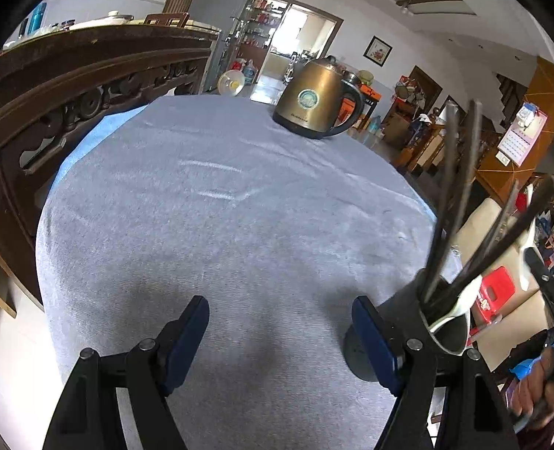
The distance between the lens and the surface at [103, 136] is 0.276m.
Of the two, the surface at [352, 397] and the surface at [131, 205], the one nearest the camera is the surface at [352, 397].
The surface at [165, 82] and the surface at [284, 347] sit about 0.700m from each other.
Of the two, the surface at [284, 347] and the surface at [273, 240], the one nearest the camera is the surface at [284, 347].
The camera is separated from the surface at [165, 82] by 0.502m.
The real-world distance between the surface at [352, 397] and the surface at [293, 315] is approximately 0.103m.
